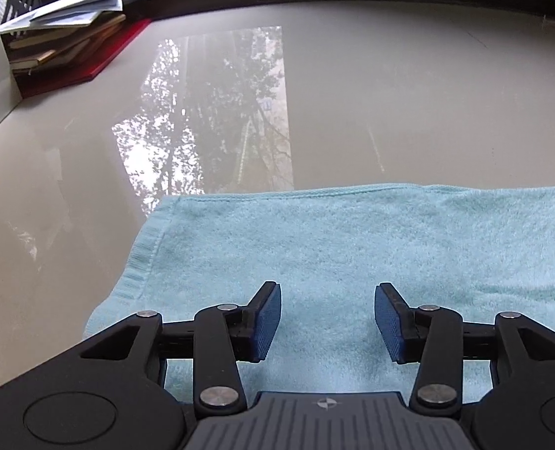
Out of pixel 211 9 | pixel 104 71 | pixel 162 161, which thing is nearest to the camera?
pixel 162 161

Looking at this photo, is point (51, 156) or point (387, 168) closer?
point (387, 168)

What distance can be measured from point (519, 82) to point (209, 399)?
0.468 m

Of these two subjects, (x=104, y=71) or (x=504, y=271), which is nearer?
(x=504, y=271)

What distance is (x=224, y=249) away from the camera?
20.6 centimetres

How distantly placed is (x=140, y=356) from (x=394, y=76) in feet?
1.260

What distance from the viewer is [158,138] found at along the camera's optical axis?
32.3 cm

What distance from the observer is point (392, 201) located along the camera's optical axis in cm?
22.2

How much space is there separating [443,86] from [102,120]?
1.222 ft

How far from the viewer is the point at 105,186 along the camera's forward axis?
281 millimetres

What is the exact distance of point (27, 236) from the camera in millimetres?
249

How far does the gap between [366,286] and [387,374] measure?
4.9 cm

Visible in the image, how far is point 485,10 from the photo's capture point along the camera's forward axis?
605 millimetres

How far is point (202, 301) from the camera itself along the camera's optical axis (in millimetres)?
183

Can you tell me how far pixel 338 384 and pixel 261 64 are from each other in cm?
37.9

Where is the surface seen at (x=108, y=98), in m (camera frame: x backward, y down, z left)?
(-0.406, -0.149, 0.213)

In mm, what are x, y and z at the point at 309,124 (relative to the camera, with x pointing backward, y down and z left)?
(-311, -86, -26)

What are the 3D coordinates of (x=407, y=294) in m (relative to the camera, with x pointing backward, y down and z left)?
(-0.179, 0.036, -0.065)

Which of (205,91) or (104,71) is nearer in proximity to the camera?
(205,91)

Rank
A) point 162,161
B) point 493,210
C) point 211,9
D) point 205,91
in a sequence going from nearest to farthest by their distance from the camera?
point 493,210 → point 162,161 → point 205,91 → point 211,9

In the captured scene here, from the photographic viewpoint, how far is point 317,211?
22.0cm

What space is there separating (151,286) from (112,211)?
0.100 metres

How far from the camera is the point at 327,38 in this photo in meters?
0.471
